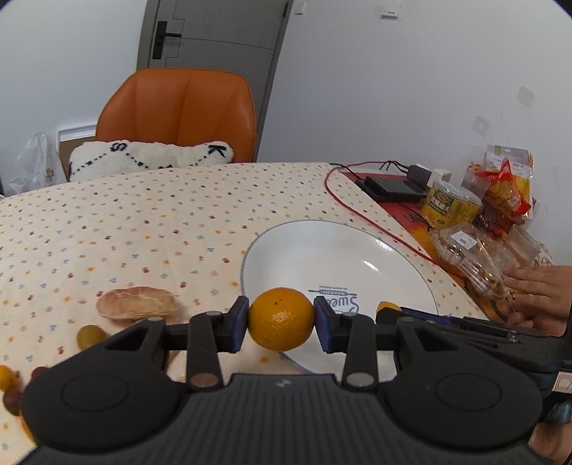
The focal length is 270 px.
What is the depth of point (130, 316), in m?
0.18
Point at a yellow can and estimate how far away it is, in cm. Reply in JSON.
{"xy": [443, 200], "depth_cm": 45.2}
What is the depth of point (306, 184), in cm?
48.0
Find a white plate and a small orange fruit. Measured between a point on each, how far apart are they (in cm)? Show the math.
White plate: at (336, 262), depth: about 31.0 cm
Small orange fruit: at (281, 315), depth: about 13.1 cm
Difference in the image plane: about 6.5 cm
Depth difference = 31.0 - 13.1 = 17.9 cm
Distance = sqrt(difference in the image plane^2 + depth difference^2) = sqrt(6.5^2 + 17.9^2) = 19.0 cm
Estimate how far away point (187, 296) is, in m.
0.24
